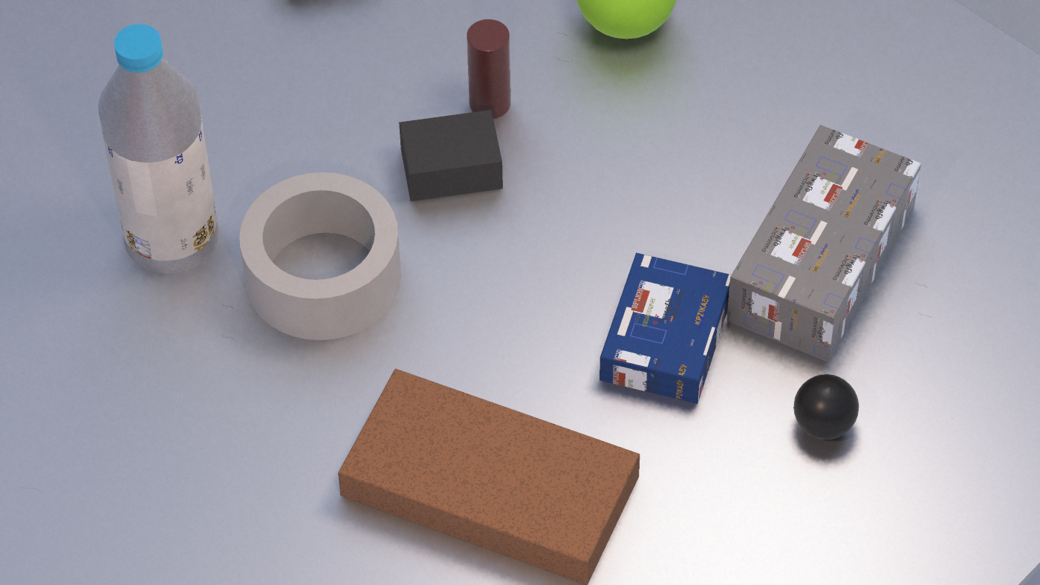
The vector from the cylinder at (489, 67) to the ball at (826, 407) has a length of 0.35m.
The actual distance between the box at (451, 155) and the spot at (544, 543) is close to 0.32m.
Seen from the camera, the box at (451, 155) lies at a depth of 2.07m.
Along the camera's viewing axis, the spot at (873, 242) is 1.99m out.
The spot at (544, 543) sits 1.89m from the camera.
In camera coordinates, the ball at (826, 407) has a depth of 1.93m.
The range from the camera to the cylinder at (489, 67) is 2.08m.
